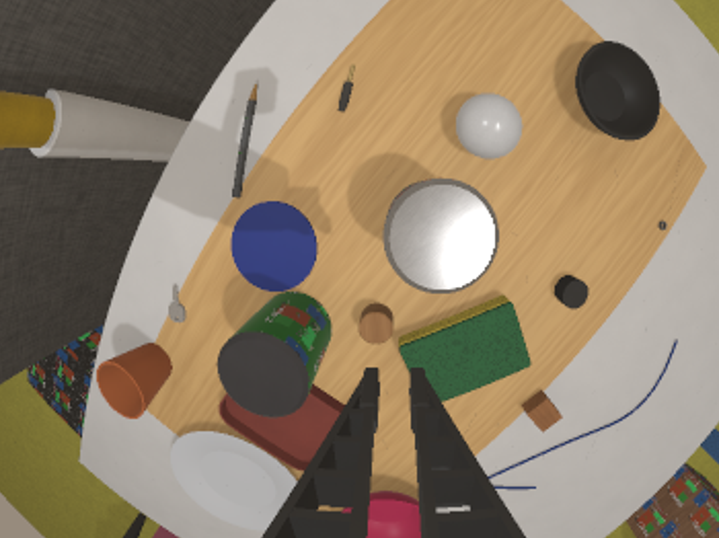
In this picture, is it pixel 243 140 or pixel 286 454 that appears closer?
pixel 243 140

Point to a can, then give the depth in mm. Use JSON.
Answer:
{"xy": [440, 235], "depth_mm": 216}

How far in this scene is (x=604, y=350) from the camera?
0.34m

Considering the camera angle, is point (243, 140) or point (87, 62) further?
point (87, 62)

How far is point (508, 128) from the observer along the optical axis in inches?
9.72

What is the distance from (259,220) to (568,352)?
0.35 meters

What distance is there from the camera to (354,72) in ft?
0.98

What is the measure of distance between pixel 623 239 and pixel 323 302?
31.8cm

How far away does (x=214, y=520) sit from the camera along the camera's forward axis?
45.7 cm

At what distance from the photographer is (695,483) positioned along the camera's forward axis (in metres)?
0.89

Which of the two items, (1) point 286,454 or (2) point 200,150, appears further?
(1) point 286,454

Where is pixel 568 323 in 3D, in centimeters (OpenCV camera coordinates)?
(21.6, 5.9, 33.2)

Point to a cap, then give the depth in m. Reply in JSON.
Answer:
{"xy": [572, 292], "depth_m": 0.304}

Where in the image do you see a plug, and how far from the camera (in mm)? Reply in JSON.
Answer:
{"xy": [346, 91], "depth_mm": 296}

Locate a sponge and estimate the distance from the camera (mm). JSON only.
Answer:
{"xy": [469, 348], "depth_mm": 318}

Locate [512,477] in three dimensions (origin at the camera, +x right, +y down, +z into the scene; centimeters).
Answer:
(19.1, 27.2, 38.4)

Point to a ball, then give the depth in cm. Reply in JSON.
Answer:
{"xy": [489, 126], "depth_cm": 24.7}

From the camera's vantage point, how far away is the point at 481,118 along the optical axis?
248 millimetres

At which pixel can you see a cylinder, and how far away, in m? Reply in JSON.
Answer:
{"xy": [376, 323], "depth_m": 0.321}

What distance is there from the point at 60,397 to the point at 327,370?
1352 mm

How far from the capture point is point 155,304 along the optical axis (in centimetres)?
37.3

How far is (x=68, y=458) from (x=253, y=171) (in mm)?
2353

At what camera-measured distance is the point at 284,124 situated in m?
0.32
